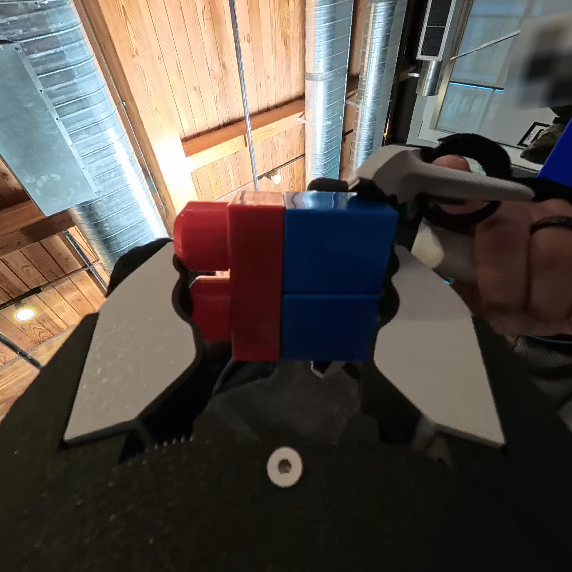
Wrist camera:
**Question:** How far back from the lens is pixel column 52, row 317?
**Answer:** 2.73 meters

**Question:** Give me the difference in range between pixel column 361, row 106 and pixel column 132, row 10, the first being farther.
**Answer:** 1.75 meters

**Question:** Is pixel column 445, row 105 nearer than 2.6 meters to the camera or not? Yes or no?
**Answer:** no

**Question:** If I'm looking through this camera, how far away is pixel column 349, row 7?
**Answer:** 2.34 meters

**Question:** How far into the scene is pixel column 480, row 64, counting from the camera?
**Answer:** 3.92 meters

**Question:** Give me the range from the camera to pixel column 11, row 314.
**Answer:** 2.46 meters

